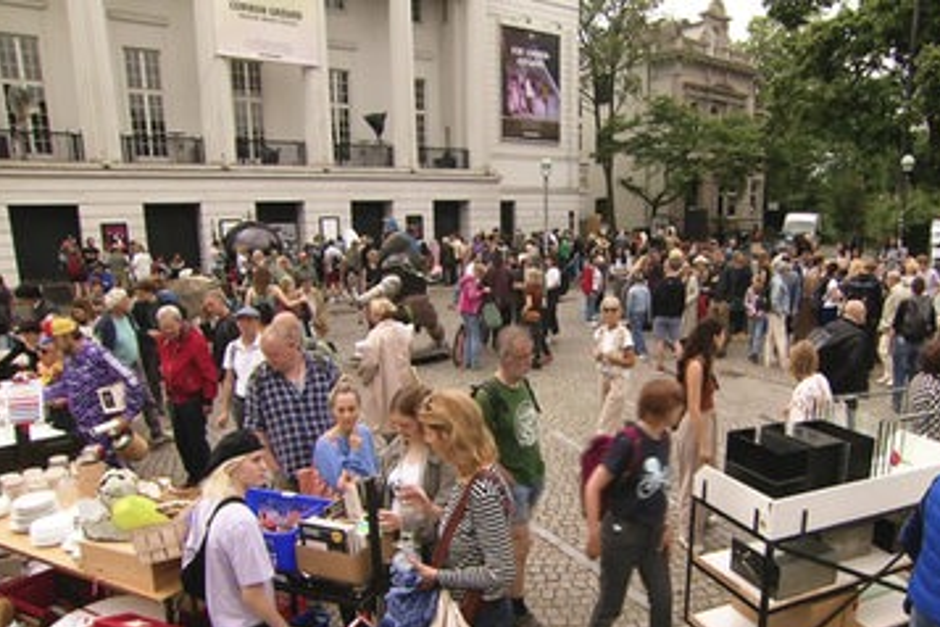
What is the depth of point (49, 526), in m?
4.41
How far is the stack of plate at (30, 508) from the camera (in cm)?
459.8
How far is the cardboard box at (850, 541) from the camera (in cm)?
471.9
